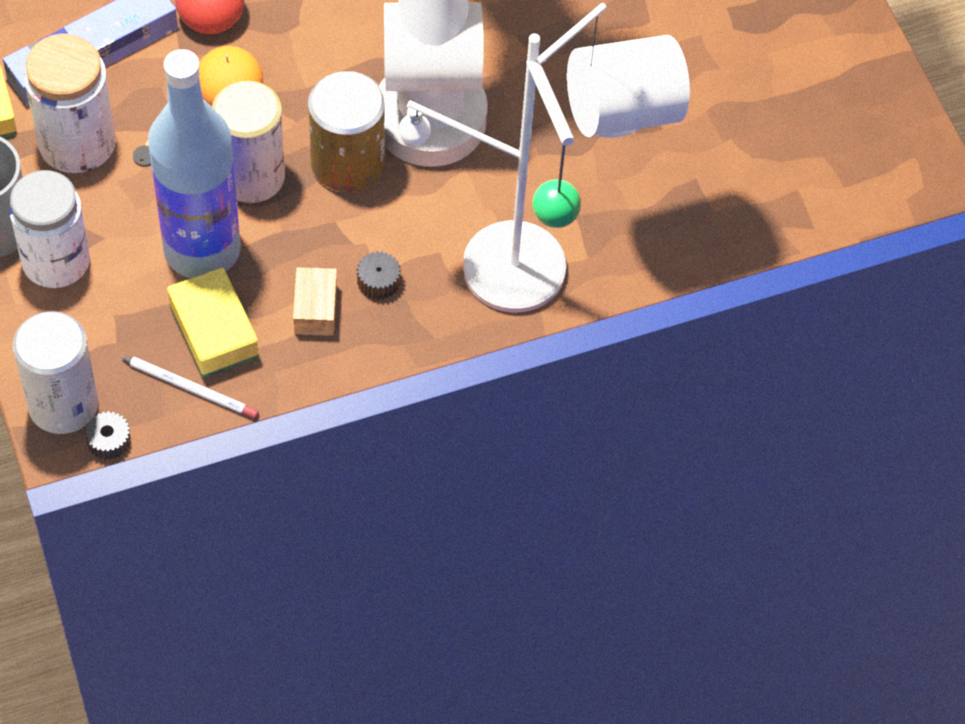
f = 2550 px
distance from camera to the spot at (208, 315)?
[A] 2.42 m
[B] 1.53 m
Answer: [A]
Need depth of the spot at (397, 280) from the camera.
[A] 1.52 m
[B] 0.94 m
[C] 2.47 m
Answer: [C]
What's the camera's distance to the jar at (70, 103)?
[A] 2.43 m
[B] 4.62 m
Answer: [A]
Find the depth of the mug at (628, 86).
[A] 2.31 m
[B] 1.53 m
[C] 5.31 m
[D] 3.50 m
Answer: [A]
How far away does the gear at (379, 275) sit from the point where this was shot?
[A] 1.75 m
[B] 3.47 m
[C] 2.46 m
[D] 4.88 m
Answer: [C]
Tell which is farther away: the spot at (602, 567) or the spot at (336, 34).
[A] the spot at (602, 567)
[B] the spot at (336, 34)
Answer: [B]
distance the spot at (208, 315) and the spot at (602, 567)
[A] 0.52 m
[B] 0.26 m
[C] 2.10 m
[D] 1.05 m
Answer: [A]
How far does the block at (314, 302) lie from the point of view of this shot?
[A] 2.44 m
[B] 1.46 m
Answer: [A]
